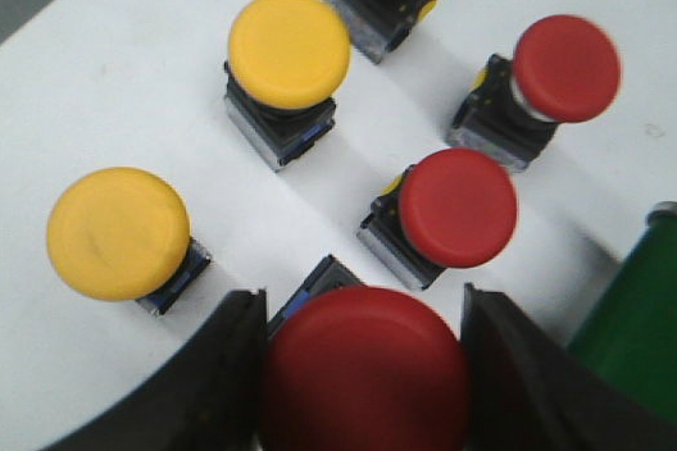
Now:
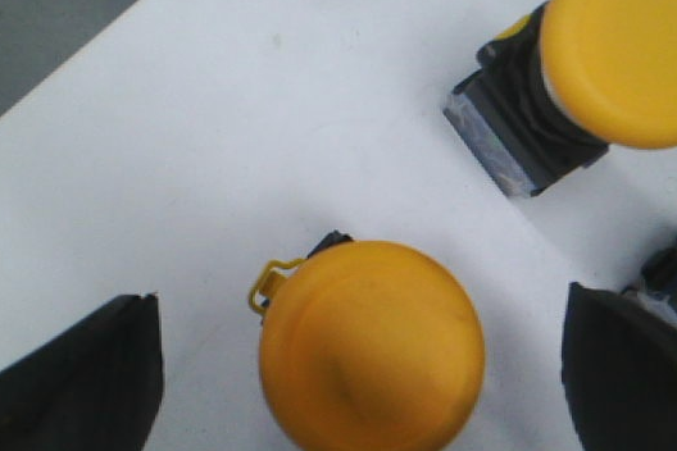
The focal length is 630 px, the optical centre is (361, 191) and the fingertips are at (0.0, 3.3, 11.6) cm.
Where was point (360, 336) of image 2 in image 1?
[106, 219]
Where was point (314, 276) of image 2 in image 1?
[80, 187]
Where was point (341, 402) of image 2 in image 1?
[94, 256]
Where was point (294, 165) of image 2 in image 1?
[115, 159]
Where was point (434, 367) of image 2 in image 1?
[150, 233]
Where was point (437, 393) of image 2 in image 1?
[153, 248]
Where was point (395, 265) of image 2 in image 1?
[130, 177]
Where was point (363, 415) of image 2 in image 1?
[107, 262]
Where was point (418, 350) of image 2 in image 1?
[142, 225]
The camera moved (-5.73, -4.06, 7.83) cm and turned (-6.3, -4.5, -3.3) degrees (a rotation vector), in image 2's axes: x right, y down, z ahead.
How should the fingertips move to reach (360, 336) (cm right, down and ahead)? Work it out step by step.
Same point in image 1: (106, 219)
Lens distortion: small
Corrected for the turn = (106, 219) rotated by (6.3, 4.5, 3.3) degrees = (162, 137)
Parallax in y = 137 - 336 = -199 px
Pixels from centre = 137 - 191 = -54 px
Depth = (focal length * move down - pixels from centre * move ahead) / parallax = (630 * (-4.06) - (-54) * 7.83) / (-199) = (-2557.8 - (-422.82)) / (-199) = -2134.98 / (-199) = 10.7 cm
Right of the camera = (x - centre x) * depth / focal length = (360 - 361) * 10.7 / 630 = 0.0 cm
Down from the camera = (y - centre y) * depth / focal length = (336 - 191) * 10.7 / 630 = 2.5 cm
Offset = (right, down, depth) - fingertips = (0.0, 2.5, 10.7) - (0.0, 3.3, 11.6) = (0.0, -0.8, -0.9) cm
Between the fingers? maybe
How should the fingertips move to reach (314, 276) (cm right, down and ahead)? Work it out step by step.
Same point in image 1: (80, 187)
Lens distortion: small
Corrected for the turn = (80, 187) rotated by (6.3, 4.5, 3.3) degrees = (138, 104)
Parallax in x = 138 - 314 = -176 px
Pixels from centre = 138 - 361 = -223 px
Depth = (focal length * move right - pixels from centre * move ahead) / parallax = (630 * (-5.73) - (-223) * 7.83) / (-176) = (-3609.9 - (-1746.09)) / (-176) = -1863.81 / (-176) = 10.6 cm
Right of the camera = (x - centre x) * depth / focal length = (314 - 361) * 10.6 / 630 = -0.8 cm
Down from the camera = (y - centre y) * depth / focal length = (276 - 191) * 10.6 / 630 = 1.4 cm
Offset = (right, down, depth) - fingertips = (-0.8, 1.4, 10.6) - (0.0, 3.3, 11.6) = (-0.8, -1.9, -1.0) cm
Between the fingers? no
